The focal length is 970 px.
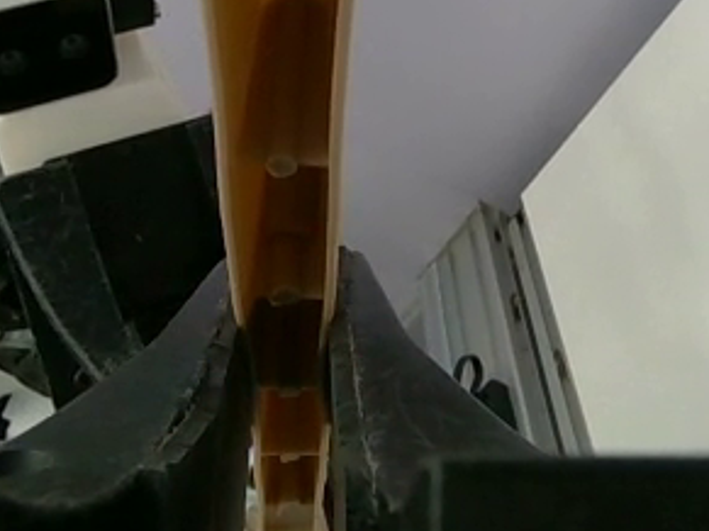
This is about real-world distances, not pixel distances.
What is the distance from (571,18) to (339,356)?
64.9 centimetres

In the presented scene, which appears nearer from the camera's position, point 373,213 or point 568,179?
point 568,179

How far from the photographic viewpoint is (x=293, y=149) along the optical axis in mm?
93

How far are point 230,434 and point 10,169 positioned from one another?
0.687 ft

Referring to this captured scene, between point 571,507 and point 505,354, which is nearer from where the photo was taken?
point 571,507

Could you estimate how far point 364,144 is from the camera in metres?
0.767

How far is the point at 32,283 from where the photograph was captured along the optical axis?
0.841 feet

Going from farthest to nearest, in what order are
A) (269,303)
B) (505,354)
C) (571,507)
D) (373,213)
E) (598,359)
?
1. (373,213)
2. (505,354)
3. (598,359)
4. (269,303)
5. (571,507)

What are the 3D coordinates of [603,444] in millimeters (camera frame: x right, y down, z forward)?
(136, 97, 546)

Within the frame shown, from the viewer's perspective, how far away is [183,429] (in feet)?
0.274

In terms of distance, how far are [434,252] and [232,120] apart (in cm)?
74.7

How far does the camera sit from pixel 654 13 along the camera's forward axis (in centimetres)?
69.7

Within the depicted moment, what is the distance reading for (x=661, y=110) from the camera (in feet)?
2.041

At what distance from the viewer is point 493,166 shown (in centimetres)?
78.0

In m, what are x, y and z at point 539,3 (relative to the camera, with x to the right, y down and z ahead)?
(0.136, -0.192, 0.694)

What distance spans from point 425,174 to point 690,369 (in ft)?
1.073

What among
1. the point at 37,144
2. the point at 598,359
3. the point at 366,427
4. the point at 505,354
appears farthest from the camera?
the point at 505,354

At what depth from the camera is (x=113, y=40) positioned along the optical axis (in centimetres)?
28.1

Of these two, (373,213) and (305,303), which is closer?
(305,303)

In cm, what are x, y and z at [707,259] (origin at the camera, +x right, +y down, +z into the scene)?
(19.0, -0.4, 52.6)

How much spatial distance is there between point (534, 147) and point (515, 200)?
53 mm

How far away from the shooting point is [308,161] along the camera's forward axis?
9.4 cm

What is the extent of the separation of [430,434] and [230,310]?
4.1cm
